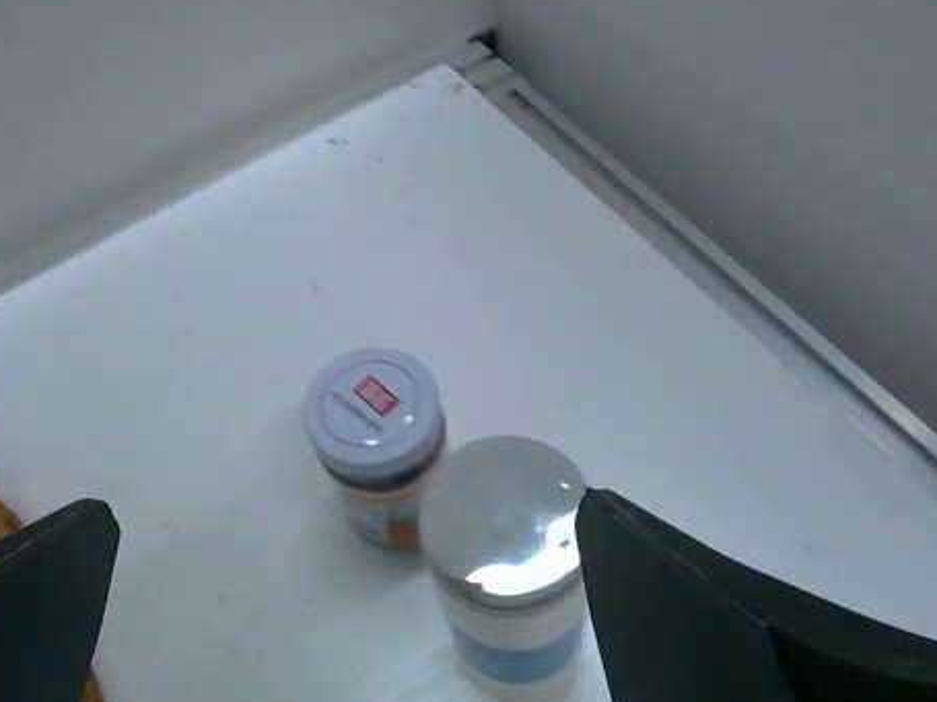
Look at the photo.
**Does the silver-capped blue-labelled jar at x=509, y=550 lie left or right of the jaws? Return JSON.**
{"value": "right"}

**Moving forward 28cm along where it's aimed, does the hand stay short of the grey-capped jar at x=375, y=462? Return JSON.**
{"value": false}

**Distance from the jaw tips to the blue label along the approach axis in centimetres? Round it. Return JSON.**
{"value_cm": 4}

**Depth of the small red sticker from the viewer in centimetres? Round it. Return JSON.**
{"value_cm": 36}

